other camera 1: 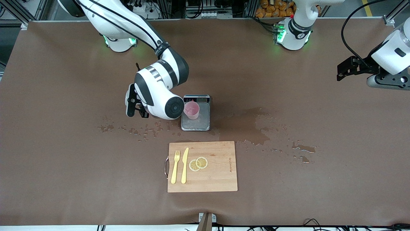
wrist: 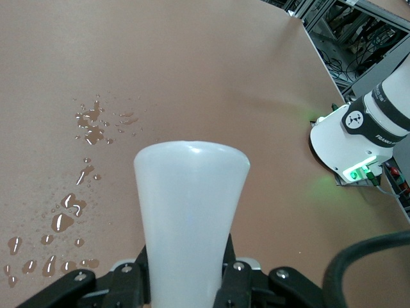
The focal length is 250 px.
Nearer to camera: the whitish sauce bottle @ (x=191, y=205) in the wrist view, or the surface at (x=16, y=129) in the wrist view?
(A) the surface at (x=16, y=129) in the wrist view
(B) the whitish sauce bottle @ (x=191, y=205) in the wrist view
(B)
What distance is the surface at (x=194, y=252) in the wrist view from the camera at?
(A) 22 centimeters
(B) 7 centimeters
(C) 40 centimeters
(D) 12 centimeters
(D)
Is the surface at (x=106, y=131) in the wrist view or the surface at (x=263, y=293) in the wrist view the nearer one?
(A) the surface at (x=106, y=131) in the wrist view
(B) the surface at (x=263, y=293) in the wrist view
(B)
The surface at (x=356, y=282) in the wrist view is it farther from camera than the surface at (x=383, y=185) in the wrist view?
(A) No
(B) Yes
(A)
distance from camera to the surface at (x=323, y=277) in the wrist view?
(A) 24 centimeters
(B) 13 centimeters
(B)
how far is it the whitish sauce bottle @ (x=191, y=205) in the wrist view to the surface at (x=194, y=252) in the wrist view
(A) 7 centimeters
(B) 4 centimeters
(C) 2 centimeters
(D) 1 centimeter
(C)
